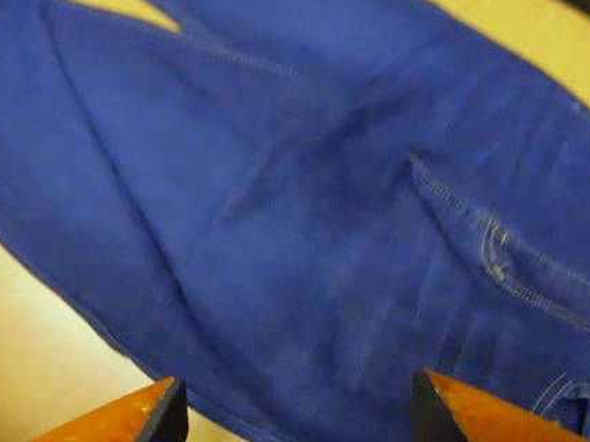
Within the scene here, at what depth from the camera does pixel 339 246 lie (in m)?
0.237

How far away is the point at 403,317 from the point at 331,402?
6.2cm

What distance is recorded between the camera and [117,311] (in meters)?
0.210

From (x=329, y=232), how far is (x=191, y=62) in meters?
0.173

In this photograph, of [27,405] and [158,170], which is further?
[158,170]

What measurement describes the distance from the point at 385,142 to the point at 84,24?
266 millimetres

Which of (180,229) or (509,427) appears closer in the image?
(509,427)

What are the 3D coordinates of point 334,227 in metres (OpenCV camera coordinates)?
(0.021, 0.004, 0.241)

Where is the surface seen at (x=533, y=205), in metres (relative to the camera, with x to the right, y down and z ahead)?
(0.153, -0.010, 0.259)

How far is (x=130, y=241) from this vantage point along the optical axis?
0.740ft

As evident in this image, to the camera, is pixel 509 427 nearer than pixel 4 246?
Yes

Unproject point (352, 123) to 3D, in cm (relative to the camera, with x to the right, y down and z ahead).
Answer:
(3.7, -7.0, 27.8)

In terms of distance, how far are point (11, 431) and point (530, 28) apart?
60.0 centimetres

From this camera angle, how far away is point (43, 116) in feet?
0.844

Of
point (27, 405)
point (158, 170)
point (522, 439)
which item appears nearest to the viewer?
point (522, 439)

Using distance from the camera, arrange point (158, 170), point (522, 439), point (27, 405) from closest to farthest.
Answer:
point (522, 439)
point (27, 405)
point (158, 170)

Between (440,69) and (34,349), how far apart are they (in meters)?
0.345

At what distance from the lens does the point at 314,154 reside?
26.2 centimetres

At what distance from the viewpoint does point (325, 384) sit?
0.201m

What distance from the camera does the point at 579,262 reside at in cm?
23.9

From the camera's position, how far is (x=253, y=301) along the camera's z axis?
0.714 feet

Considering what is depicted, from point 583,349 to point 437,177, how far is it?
14.9cm

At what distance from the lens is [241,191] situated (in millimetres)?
245
